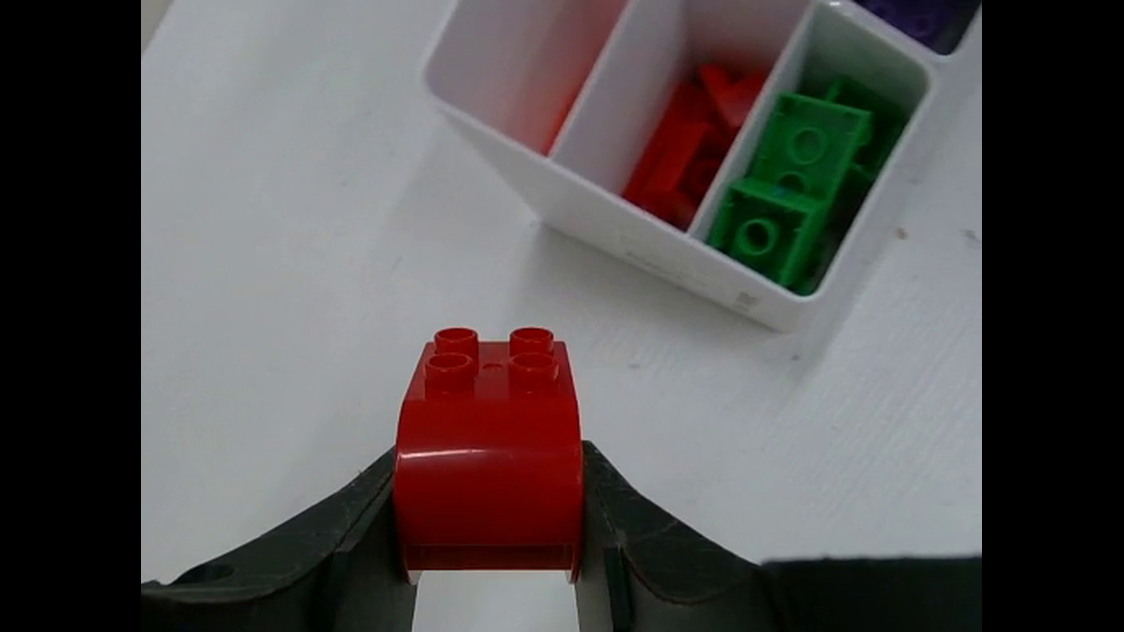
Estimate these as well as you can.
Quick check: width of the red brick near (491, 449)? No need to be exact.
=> Approx. 32 mm
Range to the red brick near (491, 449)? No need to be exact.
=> Approx. 111 mm
